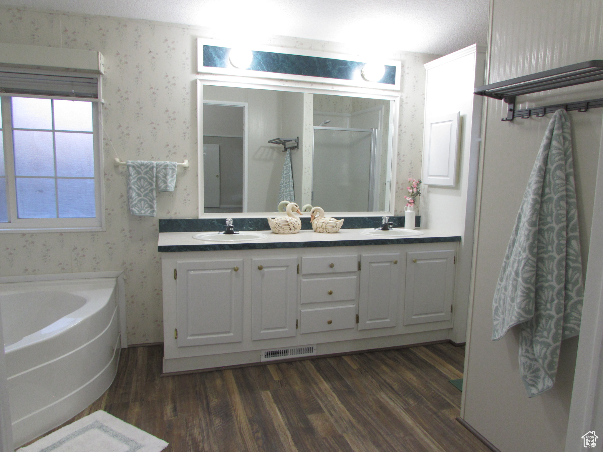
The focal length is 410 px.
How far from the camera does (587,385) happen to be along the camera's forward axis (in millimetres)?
749

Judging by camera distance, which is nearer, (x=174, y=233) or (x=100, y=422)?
(x=100, y=422)

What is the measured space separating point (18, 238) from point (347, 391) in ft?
7.50

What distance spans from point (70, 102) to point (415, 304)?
2739 mm

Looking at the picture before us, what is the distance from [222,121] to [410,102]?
153 cm

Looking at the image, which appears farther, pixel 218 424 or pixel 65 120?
pixel 65 120

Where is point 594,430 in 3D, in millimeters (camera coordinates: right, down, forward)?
(522, 365, 726)

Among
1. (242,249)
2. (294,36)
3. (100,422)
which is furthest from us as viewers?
(294,36)

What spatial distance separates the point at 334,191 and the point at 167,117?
53.4 inches

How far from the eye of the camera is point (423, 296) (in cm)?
295

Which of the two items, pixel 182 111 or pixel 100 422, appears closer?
pixel 100 422

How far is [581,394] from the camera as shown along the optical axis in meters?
0.77

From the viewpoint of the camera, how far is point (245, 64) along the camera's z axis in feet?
9.45

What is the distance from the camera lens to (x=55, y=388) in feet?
6.46

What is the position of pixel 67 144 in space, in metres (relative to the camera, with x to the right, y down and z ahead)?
(-1.57, -0.55, 2.73)

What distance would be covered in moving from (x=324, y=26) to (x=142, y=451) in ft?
8.80

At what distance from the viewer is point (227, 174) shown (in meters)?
2.96

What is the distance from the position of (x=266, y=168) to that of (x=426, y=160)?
1311 millimetres

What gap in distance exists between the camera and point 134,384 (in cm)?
239

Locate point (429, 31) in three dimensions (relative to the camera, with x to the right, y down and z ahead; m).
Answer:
(0.89, -1.35, 2.82)

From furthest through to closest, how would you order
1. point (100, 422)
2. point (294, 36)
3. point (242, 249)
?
point (294, 36) → point (242, 249) → point (100, 422)

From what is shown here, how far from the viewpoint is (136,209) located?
2.69 meters

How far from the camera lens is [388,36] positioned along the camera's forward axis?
2953 millimetres
